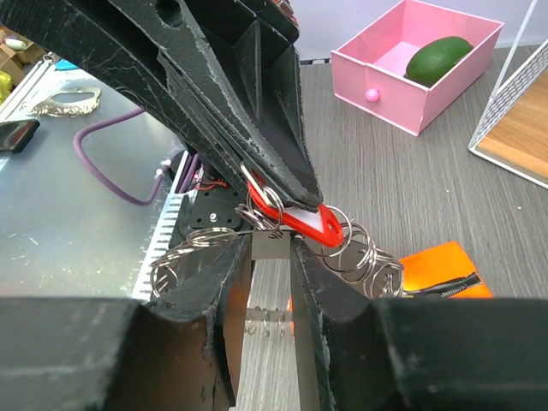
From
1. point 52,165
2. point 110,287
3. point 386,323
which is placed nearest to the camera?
point 386,323

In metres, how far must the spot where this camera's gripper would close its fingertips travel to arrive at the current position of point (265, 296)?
0.225

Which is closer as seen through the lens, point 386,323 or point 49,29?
point 386,323

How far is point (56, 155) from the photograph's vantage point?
1.832 ft

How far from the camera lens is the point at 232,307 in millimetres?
88

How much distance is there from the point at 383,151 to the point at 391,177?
0.045m

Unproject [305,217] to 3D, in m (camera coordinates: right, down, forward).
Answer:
(0.011, 0.005, 0.127)

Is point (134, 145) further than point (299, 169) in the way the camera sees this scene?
Yes

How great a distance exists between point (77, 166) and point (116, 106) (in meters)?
0.143

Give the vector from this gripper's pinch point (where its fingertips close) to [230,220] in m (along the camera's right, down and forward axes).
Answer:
(-0.052, 0.001, 0.263)

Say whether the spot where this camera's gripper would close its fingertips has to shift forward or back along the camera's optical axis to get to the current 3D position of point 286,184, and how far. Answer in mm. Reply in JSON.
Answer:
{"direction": "back", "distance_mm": 31}

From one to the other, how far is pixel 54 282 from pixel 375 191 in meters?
0.413

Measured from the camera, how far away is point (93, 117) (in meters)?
0.601

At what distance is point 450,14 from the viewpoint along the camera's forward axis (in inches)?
18.20

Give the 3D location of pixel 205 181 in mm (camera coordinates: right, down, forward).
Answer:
(-92, -31, 446)

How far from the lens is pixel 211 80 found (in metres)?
0.111

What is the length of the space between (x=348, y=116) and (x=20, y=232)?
501 mm

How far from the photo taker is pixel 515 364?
0.031 m

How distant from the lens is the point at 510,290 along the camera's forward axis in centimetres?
31.6

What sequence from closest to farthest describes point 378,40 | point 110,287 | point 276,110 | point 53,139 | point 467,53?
point 276,110
point 110,287
point 467,53
point 378,40
point 53,139

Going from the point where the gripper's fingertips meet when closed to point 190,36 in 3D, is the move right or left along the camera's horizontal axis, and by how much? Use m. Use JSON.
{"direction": "left", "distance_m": 0.024}

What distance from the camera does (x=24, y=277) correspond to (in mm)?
427

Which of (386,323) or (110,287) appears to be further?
(110,287)

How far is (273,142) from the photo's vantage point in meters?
0.123

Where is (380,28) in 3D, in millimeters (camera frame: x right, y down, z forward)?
(157, -263, 496)

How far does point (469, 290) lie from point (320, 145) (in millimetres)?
255
